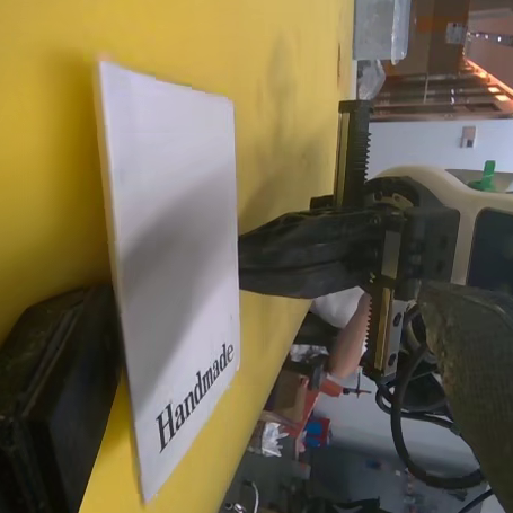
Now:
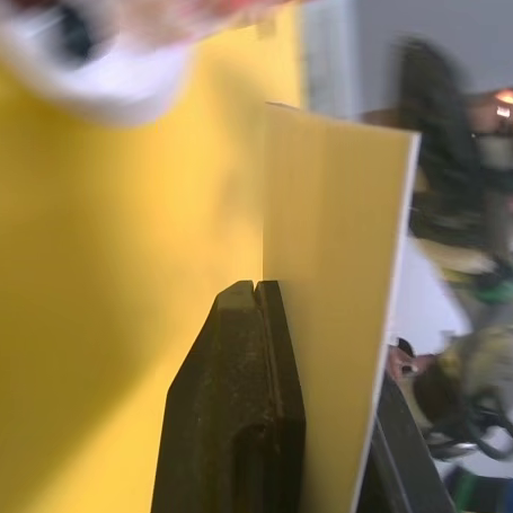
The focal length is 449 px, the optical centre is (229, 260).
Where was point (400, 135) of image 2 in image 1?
moved
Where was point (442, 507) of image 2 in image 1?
on the gripper
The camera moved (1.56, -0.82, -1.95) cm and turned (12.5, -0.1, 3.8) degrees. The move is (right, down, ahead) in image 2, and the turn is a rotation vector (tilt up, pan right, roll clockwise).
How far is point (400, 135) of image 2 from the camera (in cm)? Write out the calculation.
Match in image 1: it moved, so can't triangulate
Estimated depth ≈ 4.5 cm
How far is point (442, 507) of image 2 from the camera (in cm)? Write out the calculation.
Match in image 1: it moves with the camera, so can't triangulate
Estimated depth ≈ 5.5 cm
